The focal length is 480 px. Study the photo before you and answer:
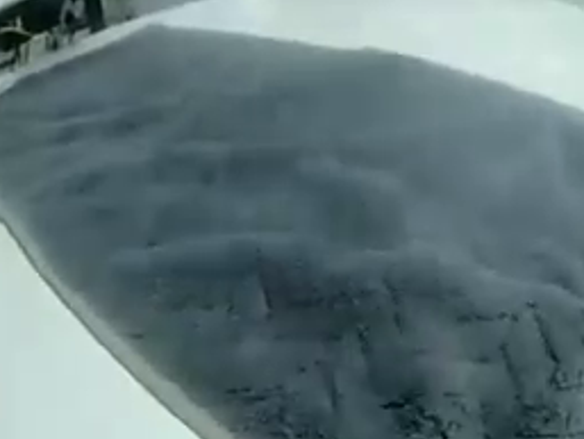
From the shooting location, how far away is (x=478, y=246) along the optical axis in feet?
0.62

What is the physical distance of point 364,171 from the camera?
24.2cm

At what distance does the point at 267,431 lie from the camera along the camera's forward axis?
13.4cm

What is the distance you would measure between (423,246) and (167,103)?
260 mm

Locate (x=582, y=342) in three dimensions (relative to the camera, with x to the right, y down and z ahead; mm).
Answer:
(99, 41, 140)

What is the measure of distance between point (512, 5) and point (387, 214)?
74.2 centimetres

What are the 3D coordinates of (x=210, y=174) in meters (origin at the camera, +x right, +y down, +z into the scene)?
(-0.045, -0.025, 0.261)

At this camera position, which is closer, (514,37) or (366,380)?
(366,380)

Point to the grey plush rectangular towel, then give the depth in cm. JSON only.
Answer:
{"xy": [332, 239], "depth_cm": 20.3}

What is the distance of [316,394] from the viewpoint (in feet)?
0.47

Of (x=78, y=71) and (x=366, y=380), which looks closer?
(x=366, y=380)

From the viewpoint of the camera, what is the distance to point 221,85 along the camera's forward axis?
385 millimetres

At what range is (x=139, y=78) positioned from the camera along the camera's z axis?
450mm

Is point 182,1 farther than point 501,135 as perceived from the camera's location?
Yes

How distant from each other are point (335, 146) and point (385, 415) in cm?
16.8

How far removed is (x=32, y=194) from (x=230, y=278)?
186 millimetres

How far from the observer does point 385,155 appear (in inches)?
10.01

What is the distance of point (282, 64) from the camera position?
41.2 cm
